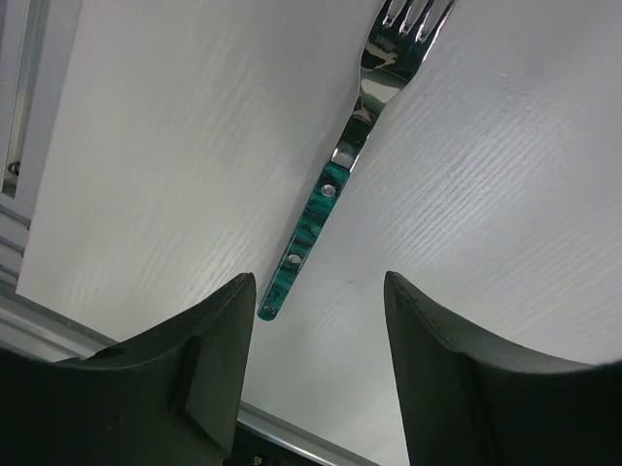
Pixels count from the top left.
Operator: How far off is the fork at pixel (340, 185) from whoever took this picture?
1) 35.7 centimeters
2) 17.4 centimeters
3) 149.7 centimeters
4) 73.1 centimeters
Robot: 2
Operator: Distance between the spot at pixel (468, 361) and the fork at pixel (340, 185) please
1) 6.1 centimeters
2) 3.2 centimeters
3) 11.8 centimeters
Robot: 3
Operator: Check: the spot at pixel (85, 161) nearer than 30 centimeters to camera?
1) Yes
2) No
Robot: 1
